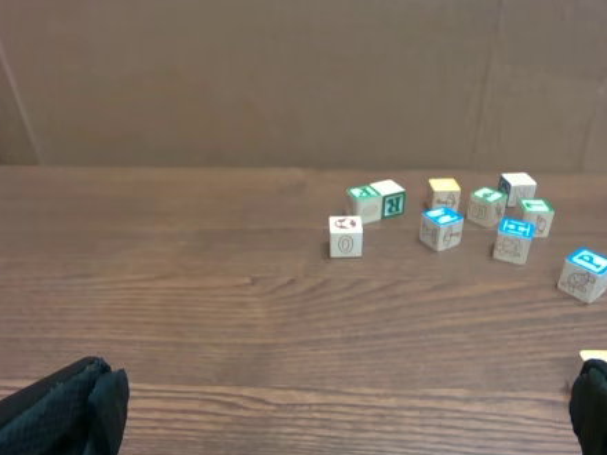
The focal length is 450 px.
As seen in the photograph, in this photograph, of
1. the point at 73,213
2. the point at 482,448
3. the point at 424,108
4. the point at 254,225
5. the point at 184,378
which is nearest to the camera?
the point at 482,448

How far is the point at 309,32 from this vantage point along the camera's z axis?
1.782 ft

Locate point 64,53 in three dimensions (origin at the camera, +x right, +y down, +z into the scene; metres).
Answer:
(-0.310, -0.227, 0.599)

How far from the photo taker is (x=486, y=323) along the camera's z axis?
34.5cm

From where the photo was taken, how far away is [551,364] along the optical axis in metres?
0.306

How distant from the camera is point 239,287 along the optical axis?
398 mm

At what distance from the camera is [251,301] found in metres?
0.382

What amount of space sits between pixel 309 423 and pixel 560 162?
0.508 m

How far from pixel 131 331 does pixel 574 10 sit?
22.36 inches

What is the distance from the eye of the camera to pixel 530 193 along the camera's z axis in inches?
19.24

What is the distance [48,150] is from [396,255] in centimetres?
54.4

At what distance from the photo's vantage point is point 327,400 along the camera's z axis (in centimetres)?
29.1

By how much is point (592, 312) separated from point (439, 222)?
148 millimetres

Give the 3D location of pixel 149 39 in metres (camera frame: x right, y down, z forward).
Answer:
(-0.193, -0.237, 0.575)

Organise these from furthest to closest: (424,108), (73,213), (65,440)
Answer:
(424,108), (73,213), (65,440)

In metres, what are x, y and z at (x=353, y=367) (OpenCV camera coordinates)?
(0.036, 0.098, 0.314)

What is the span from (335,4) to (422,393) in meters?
0.439

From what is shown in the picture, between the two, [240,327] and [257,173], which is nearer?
[240,327]

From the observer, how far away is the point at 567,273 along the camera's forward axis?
366 millimetres

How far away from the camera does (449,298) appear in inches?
14.71

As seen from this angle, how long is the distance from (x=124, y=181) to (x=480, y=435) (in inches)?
20.52

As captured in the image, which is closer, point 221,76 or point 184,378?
point 184,378

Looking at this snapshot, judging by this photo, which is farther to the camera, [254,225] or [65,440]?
[254,225]
